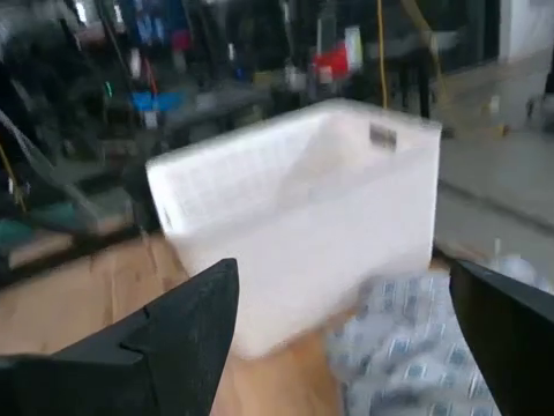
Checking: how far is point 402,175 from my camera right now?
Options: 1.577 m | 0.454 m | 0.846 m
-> 0.454 m
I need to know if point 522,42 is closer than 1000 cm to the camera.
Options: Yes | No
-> Yes
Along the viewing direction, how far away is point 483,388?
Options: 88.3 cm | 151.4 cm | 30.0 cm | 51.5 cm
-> 30.0 cm
